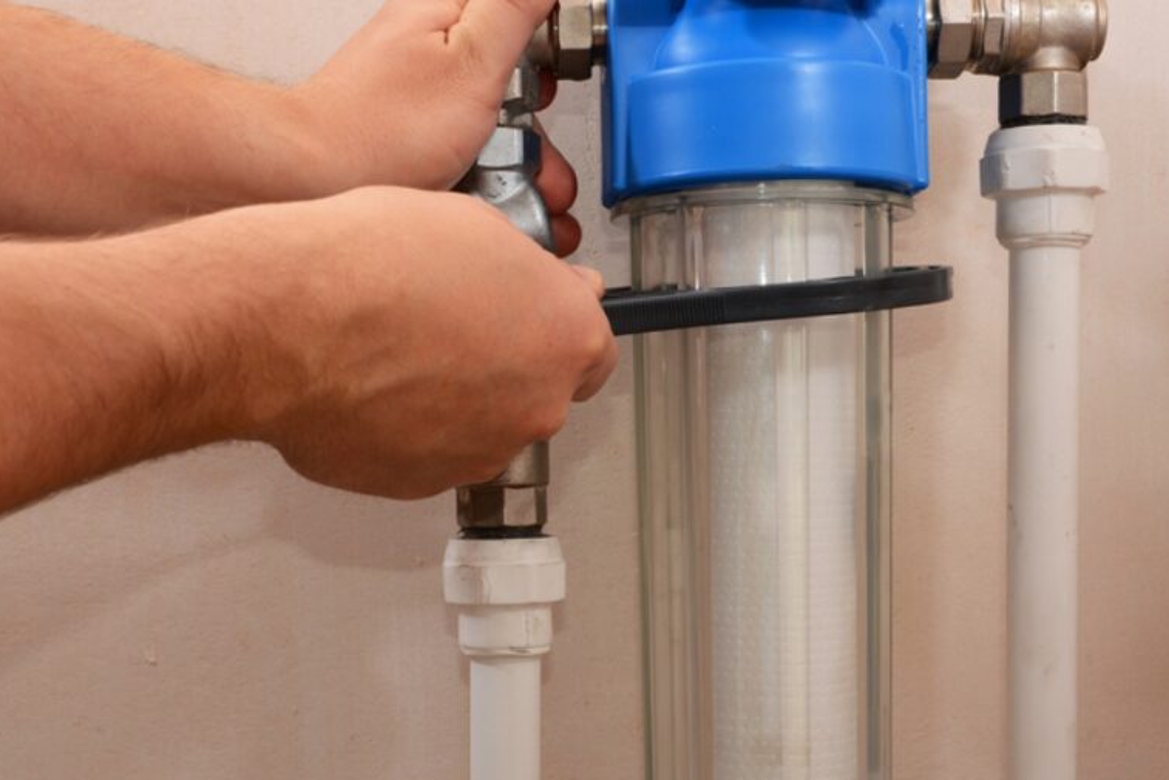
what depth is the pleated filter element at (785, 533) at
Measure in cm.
about 70.7 centimetres

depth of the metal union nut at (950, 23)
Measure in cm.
about 72.5 centimetres

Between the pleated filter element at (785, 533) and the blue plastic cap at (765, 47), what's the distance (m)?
about 0.163 metres

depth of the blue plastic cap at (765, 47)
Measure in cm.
about 69.6 centimetres

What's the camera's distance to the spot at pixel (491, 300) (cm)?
about 62.9 centimetres

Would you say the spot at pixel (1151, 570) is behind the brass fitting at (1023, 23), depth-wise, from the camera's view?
yes

